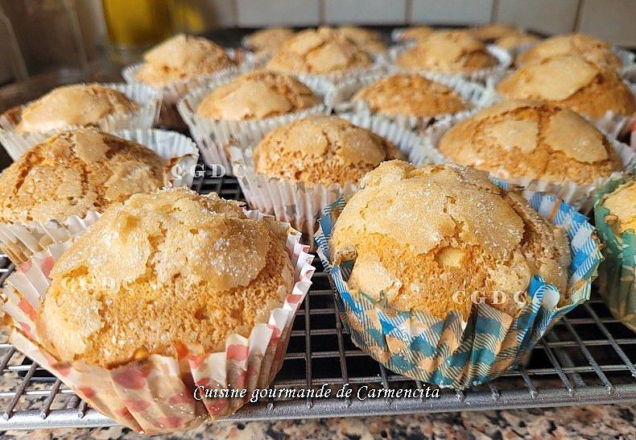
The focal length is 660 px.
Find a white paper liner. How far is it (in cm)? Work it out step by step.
Location: (315, 196)
Opposite edges: (245, 196), (434, 149)
Size in the image = sqrt((434 - 245)^2 + (196 - 149)^2) = 195 px
Real size ≈ 7.0 cm
Distance from the camera = focal length * real size / size in the image = 660 * 7.0 / 195 = 23.7 cm
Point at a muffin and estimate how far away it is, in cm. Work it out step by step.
Location: (164, 280)
Opposite edges: (41, 314), (282, 246)
Size in the image = sqrt((282 - 41)^2 + (314 - 246)^2) = 250 px
Real size ≈ 6.3 cm
Distance from the camera = focal length * real size / size in the image = 660 * 6.3 / 250 = 16.6 cm
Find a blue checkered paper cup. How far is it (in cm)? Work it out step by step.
Location: (458, 336)
Opposite edges: (352, 338), (591, 283)
Size in the image = sqrt((591 - 352)^2 + (338 - 283)^2) = 245 px
Real size ≈ 6.3 cm
Distance from the camera = focal length * real size / size in the image = 660 * 6.3 / 245 = 17.0 cm
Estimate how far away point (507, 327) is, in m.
0.161
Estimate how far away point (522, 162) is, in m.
0.232
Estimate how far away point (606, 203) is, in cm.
20.5
